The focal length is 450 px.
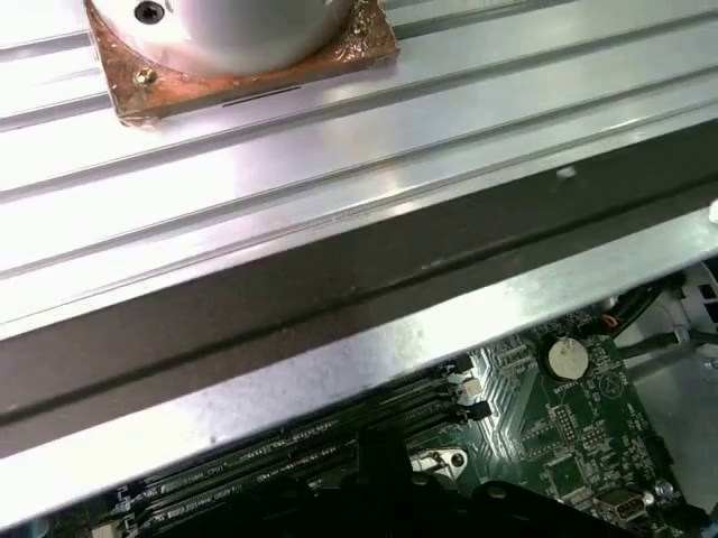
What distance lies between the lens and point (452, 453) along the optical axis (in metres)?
0.194

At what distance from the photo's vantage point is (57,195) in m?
0.217

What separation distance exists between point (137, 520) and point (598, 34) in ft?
1.173

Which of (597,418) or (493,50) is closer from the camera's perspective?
(597,418)

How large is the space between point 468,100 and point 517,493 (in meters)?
0.218

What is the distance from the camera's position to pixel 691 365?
9.23 inches

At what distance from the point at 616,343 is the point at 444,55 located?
189mm

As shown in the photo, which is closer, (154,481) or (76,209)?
(154,481)

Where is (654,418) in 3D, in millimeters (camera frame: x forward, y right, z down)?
(225, 152, 74)

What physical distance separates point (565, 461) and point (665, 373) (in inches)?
3.21

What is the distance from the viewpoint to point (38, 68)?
0.228 m

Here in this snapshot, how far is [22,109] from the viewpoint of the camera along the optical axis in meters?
0.224

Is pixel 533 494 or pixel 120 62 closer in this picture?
pixel 533 494

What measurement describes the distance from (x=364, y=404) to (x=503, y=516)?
0.100 meters

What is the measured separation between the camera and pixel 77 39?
233mm

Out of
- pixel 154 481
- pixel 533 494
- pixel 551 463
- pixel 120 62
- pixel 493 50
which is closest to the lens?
pixel 533 494

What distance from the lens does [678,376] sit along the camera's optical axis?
0.233m

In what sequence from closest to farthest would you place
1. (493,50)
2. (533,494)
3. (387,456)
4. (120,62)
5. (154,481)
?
(533,494) → (387,456) → (154,481) → (120,62) → (493,50)

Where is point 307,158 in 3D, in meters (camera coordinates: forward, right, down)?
(0.236, -0.026, -0.061)

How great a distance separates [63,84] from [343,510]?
0.819 feet

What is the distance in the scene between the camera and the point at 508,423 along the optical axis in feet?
0.661

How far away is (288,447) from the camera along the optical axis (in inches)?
7.31

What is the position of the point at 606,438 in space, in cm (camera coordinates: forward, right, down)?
(20.6, 11.7, 7.7)
